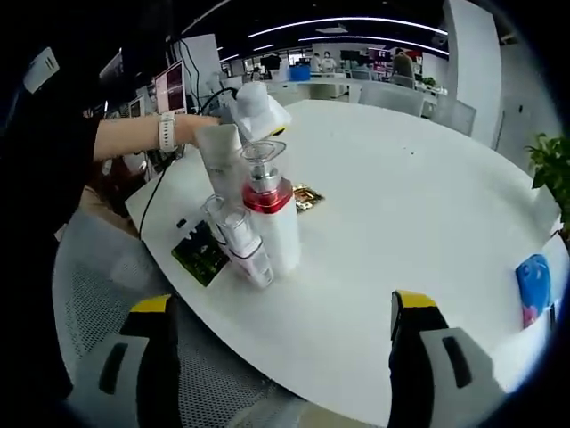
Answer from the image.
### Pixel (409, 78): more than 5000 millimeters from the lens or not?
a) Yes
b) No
b

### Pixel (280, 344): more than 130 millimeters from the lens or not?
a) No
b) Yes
b

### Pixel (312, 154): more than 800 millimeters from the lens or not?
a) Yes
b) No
b

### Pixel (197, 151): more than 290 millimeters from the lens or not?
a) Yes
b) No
a

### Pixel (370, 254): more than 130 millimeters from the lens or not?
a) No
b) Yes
b

